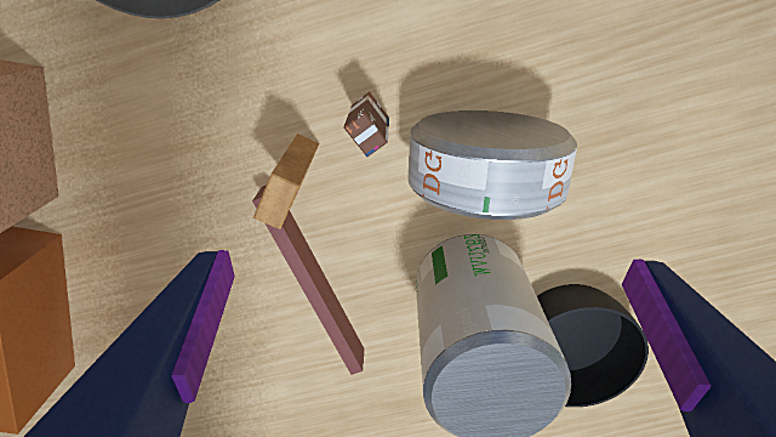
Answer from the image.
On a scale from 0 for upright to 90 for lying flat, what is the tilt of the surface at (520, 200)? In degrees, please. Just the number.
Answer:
78
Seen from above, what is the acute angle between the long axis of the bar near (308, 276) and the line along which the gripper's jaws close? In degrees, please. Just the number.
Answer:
66
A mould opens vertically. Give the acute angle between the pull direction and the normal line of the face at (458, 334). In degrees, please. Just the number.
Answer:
89
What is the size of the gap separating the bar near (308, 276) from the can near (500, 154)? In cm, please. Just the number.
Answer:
9
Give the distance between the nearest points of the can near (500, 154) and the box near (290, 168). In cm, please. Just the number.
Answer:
5
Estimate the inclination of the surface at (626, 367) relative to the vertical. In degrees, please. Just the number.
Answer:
3
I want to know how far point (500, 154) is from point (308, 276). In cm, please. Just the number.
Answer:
15
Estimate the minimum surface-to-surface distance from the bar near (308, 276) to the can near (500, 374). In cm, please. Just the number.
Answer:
5
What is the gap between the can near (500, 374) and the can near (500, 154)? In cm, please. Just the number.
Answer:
5
